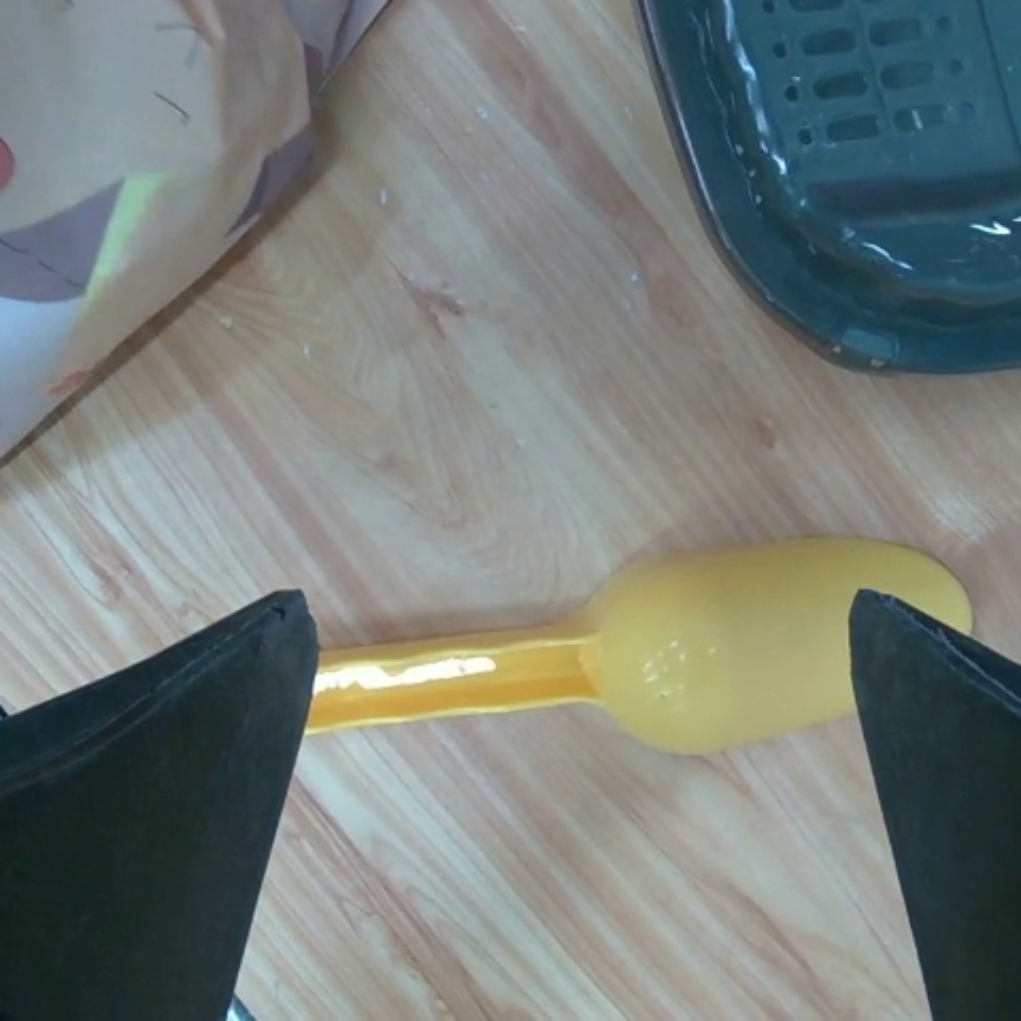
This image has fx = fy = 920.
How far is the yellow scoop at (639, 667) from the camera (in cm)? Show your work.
Physical span ≈ 5.3 cm
Endpoints: (622, 571), (653, 745)
Span in pixels = √((653 − 622)² + (745 − 571)²) = 177 px
Depth = focal length × physical span ÷ span in pixels = 920 × 5.3 ÷ 177 = 27.5 cm
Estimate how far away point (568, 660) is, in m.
0.277
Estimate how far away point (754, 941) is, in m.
0.303
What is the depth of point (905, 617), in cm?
12.7
